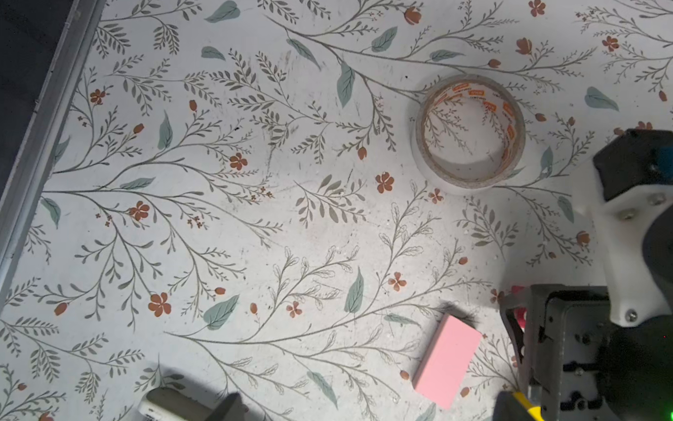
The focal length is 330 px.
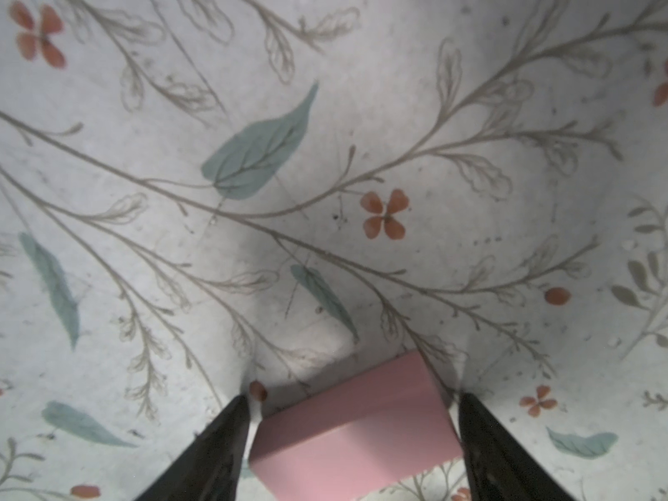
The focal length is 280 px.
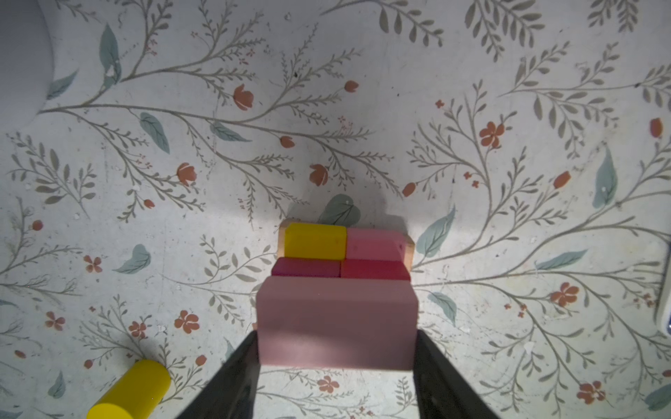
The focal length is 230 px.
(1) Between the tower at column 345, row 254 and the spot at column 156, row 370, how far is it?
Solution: ~162 mm.
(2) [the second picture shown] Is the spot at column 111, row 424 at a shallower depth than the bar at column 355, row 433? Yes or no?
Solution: No.
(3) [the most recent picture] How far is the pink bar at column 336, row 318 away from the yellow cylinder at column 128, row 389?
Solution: ~159 mm.
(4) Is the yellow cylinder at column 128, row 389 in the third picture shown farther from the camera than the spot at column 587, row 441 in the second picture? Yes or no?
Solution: Yes.
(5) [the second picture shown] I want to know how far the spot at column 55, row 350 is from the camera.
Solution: ~95 mm.
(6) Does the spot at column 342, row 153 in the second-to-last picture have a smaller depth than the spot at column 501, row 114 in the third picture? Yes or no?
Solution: Yes.
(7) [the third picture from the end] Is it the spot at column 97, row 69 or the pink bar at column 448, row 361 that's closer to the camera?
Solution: The pink bar at column 448, row 361.
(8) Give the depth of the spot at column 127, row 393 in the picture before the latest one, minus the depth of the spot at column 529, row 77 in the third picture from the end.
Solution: -191 mm.
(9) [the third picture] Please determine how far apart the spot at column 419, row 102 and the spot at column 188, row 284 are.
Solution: ~174 mm.
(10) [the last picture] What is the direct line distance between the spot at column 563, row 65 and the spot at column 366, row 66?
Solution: ~100 mm.
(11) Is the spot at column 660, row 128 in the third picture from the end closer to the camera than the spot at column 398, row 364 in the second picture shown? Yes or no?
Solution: No.
